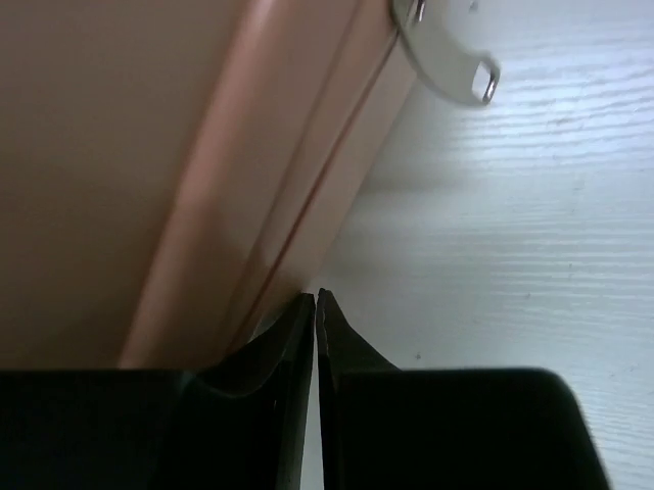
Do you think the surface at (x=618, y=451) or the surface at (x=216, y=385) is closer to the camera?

The surface at (x=216, y=385).

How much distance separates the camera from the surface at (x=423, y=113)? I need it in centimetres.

Estimated at 17.3 cm.

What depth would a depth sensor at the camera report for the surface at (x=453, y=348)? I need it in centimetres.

Around 18.1 cm.

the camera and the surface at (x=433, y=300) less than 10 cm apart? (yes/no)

No

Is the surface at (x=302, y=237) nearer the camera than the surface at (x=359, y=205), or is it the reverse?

The surface at (x=302, y=237) sits closer.

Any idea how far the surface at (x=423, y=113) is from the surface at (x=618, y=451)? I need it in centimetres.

They're about 16.2 cm apart.

